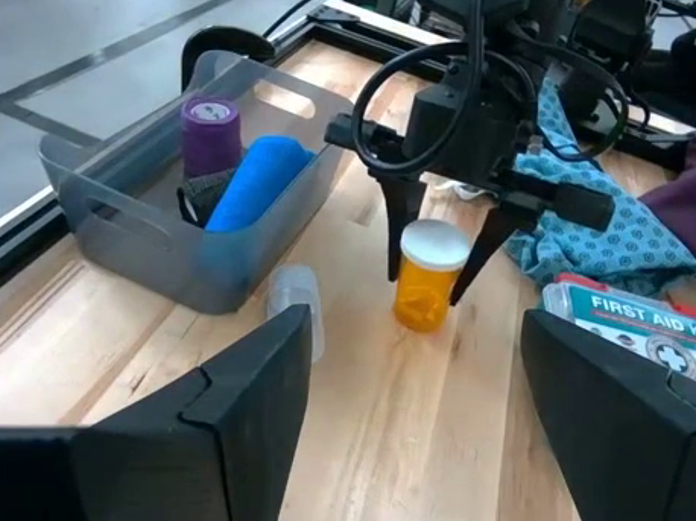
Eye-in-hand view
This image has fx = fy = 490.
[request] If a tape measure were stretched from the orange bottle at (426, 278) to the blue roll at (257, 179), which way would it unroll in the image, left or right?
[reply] left
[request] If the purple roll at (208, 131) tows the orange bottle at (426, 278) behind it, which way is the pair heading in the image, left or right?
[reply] left
